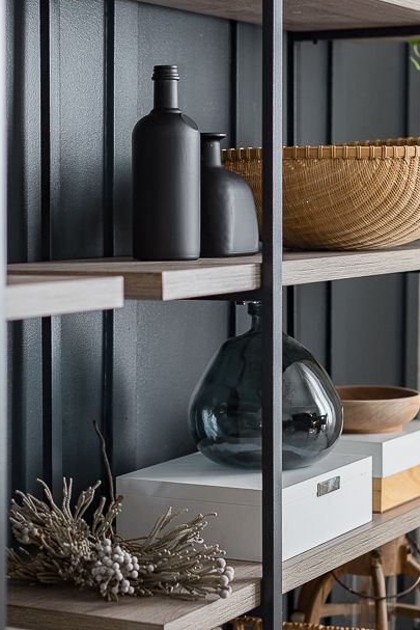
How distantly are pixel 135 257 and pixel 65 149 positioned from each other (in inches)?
9.7

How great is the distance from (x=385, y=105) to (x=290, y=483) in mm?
1369

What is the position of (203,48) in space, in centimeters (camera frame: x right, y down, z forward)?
(-1, -45, 234)

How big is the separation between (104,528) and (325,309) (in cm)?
114

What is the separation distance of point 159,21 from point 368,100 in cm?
95

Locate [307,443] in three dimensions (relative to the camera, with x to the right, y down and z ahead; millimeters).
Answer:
(147, 195, 2123)

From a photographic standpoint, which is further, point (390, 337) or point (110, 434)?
point (390, 337)

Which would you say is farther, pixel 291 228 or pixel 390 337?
pixel 390 337

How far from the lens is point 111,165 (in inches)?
81.9

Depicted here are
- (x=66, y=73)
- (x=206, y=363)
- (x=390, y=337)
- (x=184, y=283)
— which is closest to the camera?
(x=184, y=283)

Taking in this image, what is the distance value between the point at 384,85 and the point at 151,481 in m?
1.43

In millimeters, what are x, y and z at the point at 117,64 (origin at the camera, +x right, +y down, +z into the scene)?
(-138, -374, 2074)

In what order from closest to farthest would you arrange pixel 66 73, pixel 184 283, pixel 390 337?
pixel 184 283, pixel 66 73, pixel 390 337

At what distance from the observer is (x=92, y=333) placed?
207cm

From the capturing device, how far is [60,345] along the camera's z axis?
6.51ft

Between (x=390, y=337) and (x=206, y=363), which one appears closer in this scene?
(x=206, y=363)

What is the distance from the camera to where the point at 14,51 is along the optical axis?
1.86m

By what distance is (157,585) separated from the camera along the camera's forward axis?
5.91ft

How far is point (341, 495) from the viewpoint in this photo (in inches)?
84.0

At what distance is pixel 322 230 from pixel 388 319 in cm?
110

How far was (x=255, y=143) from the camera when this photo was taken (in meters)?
2.56

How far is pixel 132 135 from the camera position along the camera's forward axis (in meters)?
1.95

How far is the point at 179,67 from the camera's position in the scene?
226 centimetres
